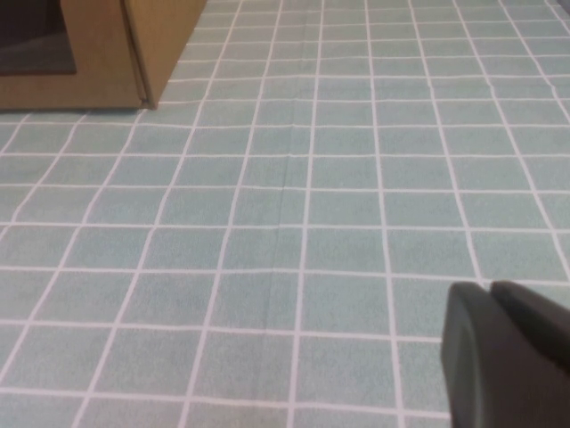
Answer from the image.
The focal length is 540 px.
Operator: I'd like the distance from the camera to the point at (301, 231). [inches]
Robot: 12 in
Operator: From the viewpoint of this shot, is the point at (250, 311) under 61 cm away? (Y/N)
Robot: Y
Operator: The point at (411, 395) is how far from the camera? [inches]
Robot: 9 in
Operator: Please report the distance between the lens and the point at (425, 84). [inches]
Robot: 17 in
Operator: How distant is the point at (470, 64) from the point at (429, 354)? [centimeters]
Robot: 30 cm
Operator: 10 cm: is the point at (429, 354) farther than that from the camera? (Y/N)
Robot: Y
